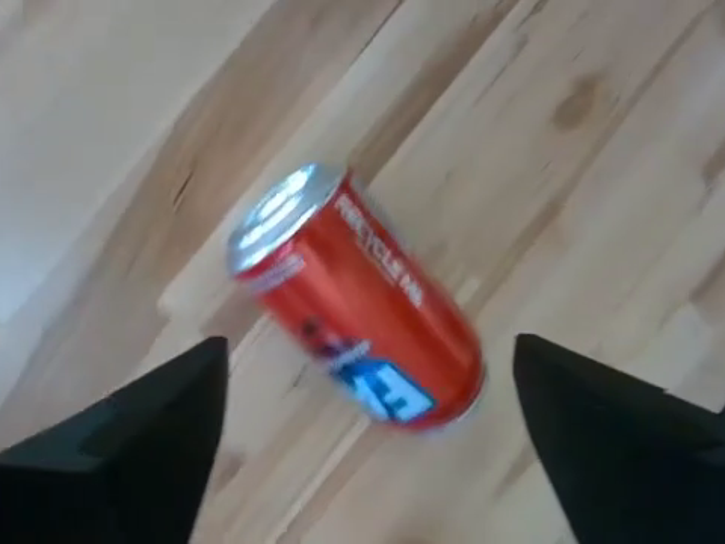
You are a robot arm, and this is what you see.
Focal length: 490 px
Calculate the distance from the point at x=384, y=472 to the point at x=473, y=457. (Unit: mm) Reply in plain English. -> 59 millimetres or so.
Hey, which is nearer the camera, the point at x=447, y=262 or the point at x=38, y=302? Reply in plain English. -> That's the point at x=38, y=302.
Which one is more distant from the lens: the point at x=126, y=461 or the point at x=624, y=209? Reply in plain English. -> The point at x=624, y=209, by depth.
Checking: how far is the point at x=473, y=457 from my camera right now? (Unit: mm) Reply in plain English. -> The depth is 303 millimetres.
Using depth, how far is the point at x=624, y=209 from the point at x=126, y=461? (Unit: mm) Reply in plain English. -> Estimated: 317 millimetres.
